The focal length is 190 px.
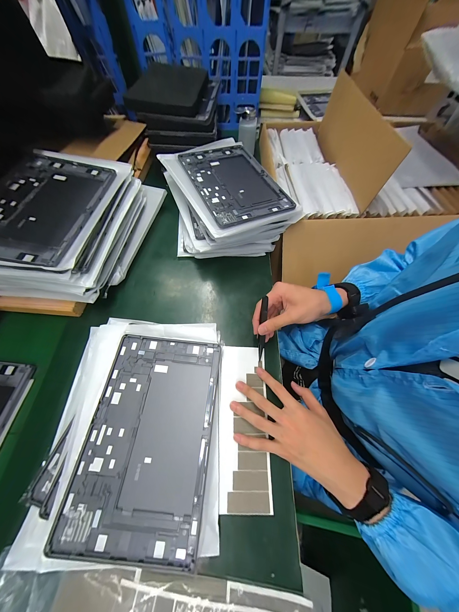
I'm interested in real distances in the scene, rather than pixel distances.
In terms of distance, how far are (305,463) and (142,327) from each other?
0.317m

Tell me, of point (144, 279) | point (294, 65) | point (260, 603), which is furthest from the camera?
point (294, 65)

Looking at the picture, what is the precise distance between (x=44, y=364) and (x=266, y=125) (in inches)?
33.05

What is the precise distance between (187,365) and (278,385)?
14.9 cm

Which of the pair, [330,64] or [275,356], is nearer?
[275,356]

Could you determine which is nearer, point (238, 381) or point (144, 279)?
point (238, 381)

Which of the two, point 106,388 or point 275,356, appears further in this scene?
point 275,356

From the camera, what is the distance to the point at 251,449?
0.922 ft

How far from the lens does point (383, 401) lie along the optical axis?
26.2 centimetres

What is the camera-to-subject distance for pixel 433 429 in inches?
8.21

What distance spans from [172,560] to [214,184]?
22.70 inches

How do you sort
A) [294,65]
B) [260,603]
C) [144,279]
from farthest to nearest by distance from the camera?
[294,65], [144,279], [260,603]

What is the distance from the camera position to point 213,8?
1.822 feet

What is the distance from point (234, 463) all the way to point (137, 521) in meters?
0.129

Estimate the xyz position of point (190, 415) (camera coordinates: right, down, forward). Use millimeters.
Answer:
(-58, 161, 285)

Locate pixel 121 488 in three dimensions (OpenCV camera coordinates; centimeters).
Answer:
(-13.6, 22.8, 24.3)

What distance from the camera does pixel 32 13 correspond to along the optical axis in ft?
2.872

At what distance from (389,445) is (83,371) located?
1.481 feet

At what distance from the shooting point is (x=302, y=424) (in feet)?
0.892

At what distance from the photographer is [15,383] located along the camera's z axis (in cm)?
31.2

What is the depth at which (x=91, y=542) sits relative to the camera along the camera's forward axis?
0.222 m

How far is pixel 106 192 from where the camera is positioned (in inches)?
14.82

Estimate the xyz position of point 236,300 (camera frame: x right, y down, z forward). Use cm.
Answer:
(1.3, -1.1, 39.4)
